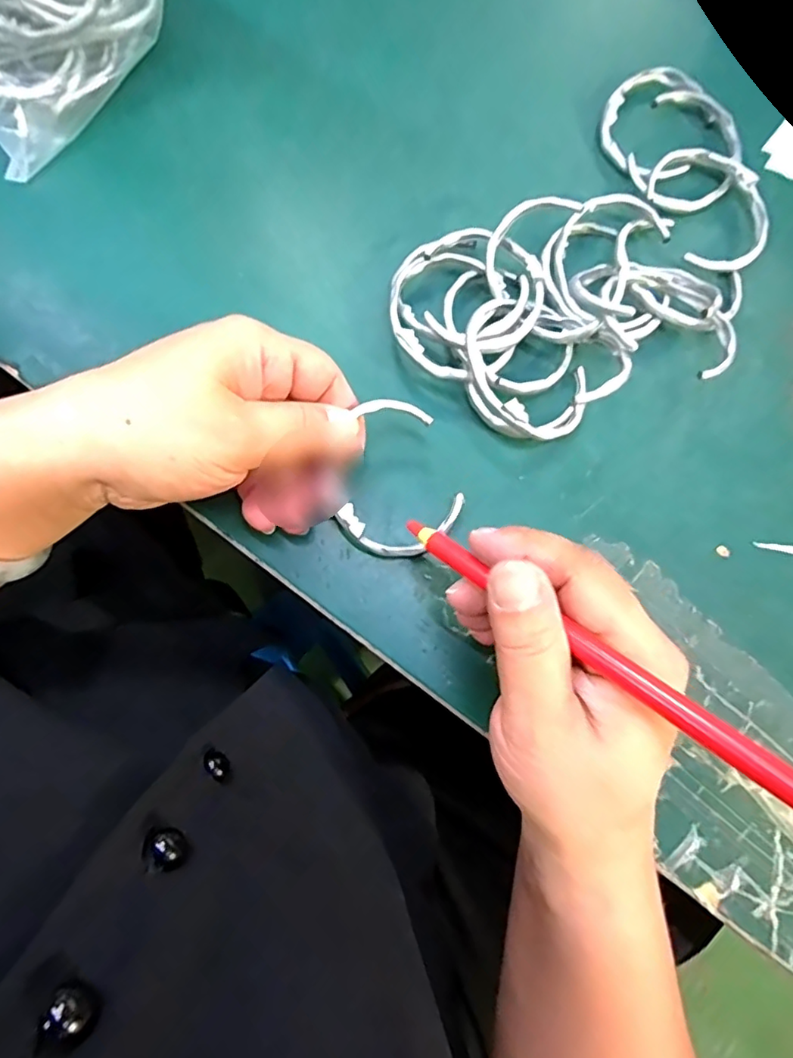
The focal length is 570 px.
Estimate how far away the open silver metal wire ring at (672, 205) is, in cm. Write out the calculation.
Edge pixels: (707, 150), (707, 270)
Actual size ≈ 6.1 cm
Apparent size = 270 - 150 = 120 px
Distance from the camera = focal length × actual size / apparent size = 570 × 6.1 / 120 = 29.0 cm
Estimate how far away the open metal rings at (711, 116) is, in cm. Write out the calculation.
Edge pixels: (620, 85), (727, 192)
Actual size ≈ 7.9 cm
Apparent size = √((727 - 620)² + (192 - 85)²) = 151 px
Distance from the camera = focal length × actual size / apparent size = 570 × 7.9 / 151 = 29.8 cm
